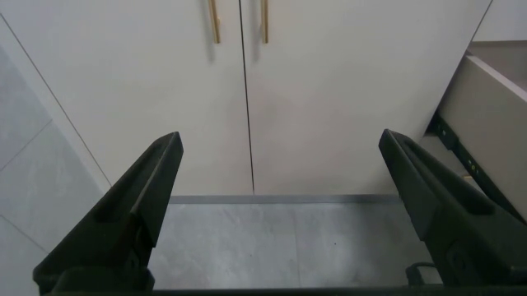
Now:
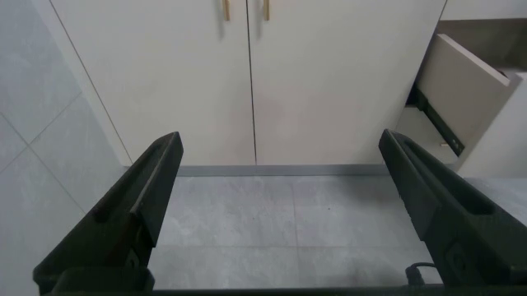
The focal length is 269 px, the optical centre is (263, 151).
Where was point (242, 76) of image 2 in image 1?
[237, 103]
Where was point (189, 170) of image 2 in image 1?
[181, 198]
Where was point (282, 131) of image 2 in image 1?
[283, 161]
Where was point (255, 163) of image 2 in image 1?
[253, 192]
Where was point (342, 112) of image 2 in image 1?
[351, 141]
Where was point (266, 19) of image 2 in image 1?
[264, 40]
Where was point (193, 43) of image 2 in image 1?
[179, 68]
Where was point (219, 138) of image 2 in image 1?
[212, 168]
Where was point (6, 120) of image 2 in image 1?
out of view
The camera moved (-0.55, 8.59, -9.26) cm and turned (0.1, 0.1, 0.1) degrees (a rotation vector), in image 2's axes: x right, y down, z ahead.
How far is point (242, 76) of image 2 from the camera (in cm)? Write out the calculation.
Match in image 1: (237, 103)
Lens distortion: small
Without the rotation = (237, 103) rotated by (-0.1, -0.1, -0.1) degrees = (236, 104)
Shift in y = 104 - 76 = 28 px
Pixels from centre = 104 - 151 = -47 px
Depth = (focal length * move down - pixels from centre * move ahead) / shift = (269 * 8.59 - (-47) * (-9.26)) / 28 = (2310.71 - 435.22) / 28 = 1875.49 / 28 = 67.0 cm
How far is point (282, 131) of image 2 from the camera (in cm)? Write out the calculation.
Match in image 1: (283, 161)
Lens distortion: small
Without the rotation = (283, 161) rotated by (-0.1, -0.1, -0.1) degrees = (283, 161)
Shift in y = 161 - 131 = 30 px
Pixels from centre = 161 - 151 = 10 px
Depth = (focal length * move down - pixels from centre * move ahead) / shift = (269 * 8.59 - 10 * (-9.26)) / 30 = (2310.71 - (-92.6)) / 30 = 2403.31 / 30 = 80.1 cm
